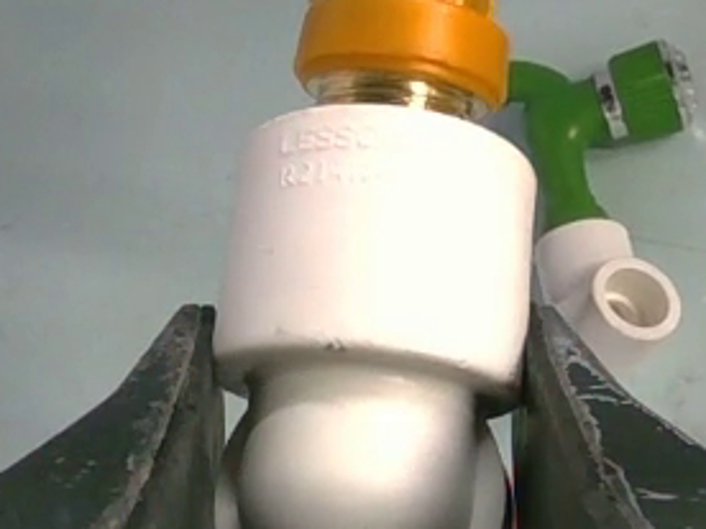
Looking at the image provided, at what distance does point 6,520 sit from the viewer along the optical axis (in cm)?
8.1

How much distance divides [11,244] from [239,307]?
47.4cm

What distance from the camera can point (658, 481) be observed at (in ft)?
0.29

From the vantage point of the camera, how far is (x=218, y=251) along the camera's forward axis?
516 millimetres

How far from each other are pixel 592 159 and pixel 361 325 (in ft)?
1.21

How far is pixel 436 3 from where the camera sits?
12.8 centimetres

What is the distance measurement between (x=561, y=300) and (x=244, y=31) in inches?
9.94

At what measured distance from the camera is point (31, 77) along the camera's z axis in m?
0.62

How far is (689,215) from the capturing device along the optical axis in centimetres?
43.9

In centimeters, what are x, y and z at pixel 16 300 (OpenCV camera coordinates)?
(-16.5, 1.7, 55.0)

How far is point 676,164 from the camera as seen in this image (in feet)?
1.48

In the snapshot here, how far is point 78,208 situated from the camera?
0.56 m

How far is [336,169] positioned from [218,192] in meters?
0.42

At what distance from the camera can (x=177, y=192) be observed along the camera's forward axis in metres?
0.54

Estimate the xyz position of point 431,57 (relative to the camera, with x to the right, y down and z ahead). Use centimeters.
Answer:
(0.9, -2.4, 12.8)

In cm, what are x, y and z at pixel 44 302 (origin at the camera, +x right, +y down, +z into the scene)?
(-14.9, 1.8, 54.2)

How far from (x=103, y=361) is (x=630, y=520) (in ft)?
1.49
